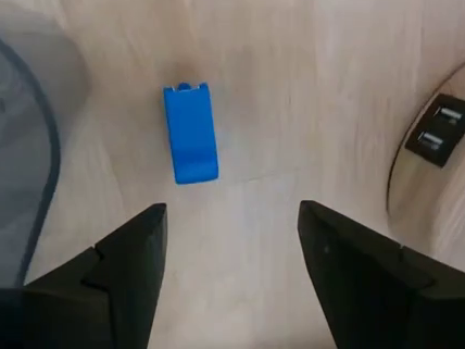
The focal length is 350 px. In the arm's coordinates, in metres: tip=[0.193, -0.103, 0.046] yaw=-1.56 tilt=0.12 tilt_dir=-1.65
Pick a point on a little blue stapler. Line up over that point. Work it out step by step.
Little blue stapler: pixel (190, 135)
Spot straight below the gripper: (216, 176)
Error right in the image ≈ -0.010 m
Error up in the image ≈ 0.016 m
Image right, in the arm's axes = (cos(yaw), sin(yaw)) = (cos(-1.56), sin(-1.56)) = (0.011, -1.000)
Image up, in the arm's axes = (-sin(yaw), cos(yaw)) = (1.000, 0.011)
Move = error right × image right + error up × image up = -0.010 × (0.011, -1.000) + 0.016 × (1.000, 0.011) = (0.016, 0.010) m
Goal = tip + move = (0.193, -0.103) + (0.016, 0.010) = (0.209, -0.093) m
Distance to move = √(0.016² + 0.010²) = 0.019 m
Lined up before the move (within 0.02 m)? 0.019 < 0.02, so yes
